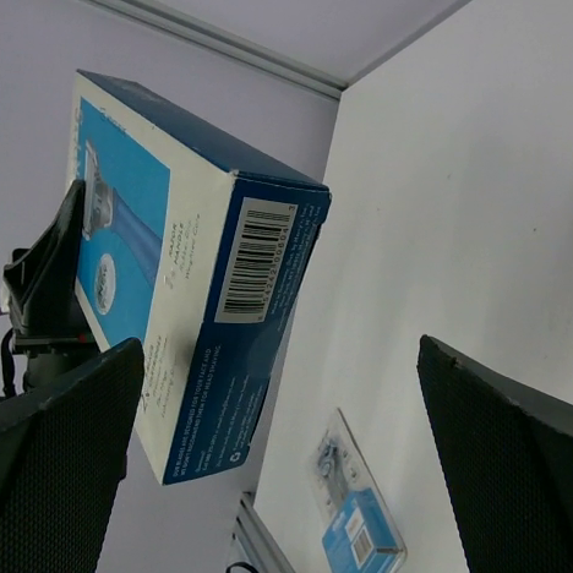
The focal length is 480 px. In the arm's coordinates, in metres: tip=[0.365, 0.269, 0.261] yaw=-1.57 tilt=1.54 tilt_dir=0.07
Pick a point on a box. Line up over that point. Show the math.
Box: pixel (202, 227)
Where the gripper would land: (279, 347)
Gap right in the image ≈ 0.018 m, ignoring height (the point only appears left of the landing spot because of the viewpoint)
Gap up in the image ≈ 0.023 m
Image right, in the arm's axes = (cos(yaw), sin(yaw)) = (cos(-1.57), sin(-1.57)) = (0.001, -1.000)
Image up, in the arm's axes = (-sin(yaw), cos(yaw)) = (1.000, 0.001)
Move = gap right × image right + gap up × image up = 0.018 × (0.001, -1.000) + 0.023 × (1.000, 0.001) = (0.023, -0.018) m
Goal = tip + move = (0.365, 0.269) + (0.023, -0.018) = (0.388, 0.251) m
Length of the move = √(0.023² + (-0.018)²) = 0.029 m
Lined up before moving (within 0.02 m)? 0.029 ≥ 0.02, so no
